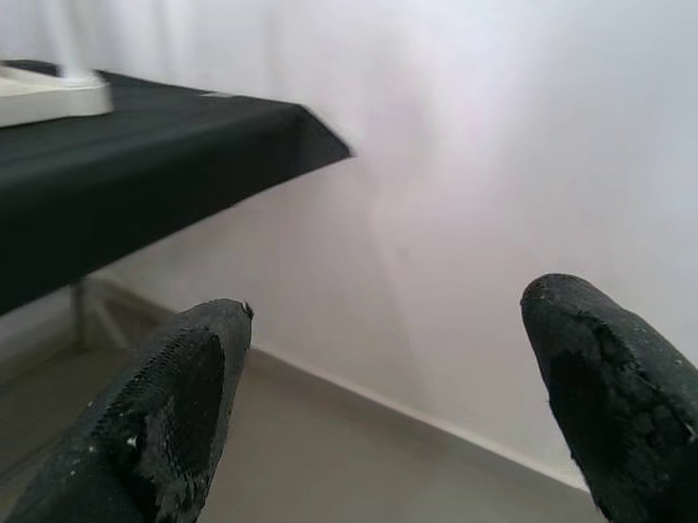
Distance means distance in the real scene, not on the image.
The distance from pixel (x=347, y=120) to pixel (x=366, y=136) is 1.5 inches.
Pixel (x=479, y=89) lies at roughly 21.4 inches from the camera.
The camera is separated from pixel (x=347, y=120) by 25.6 inches.
